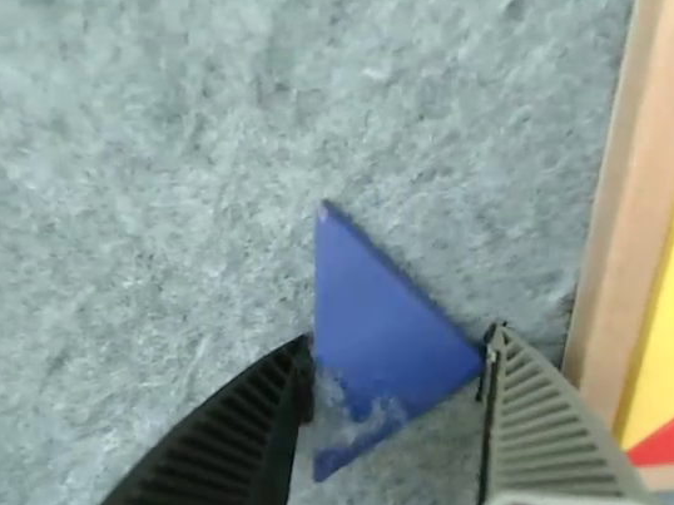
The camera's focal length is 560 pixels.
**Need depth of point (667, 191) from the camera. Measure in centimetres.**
Around 9.5 centimetres.

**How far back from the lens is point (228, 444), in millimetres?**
Its depth is about 93 millimetres.

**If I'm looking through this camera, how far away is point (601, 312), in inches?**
Roughly 4.2 inches from the viewpoint.

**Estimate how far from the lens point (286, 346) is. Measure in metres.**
Approximately 0.114 metres.

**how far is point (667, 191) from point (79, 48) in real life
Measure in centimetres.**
It comes to 9.9 centimetres.

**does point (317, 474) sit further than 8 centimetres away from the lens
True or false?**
True

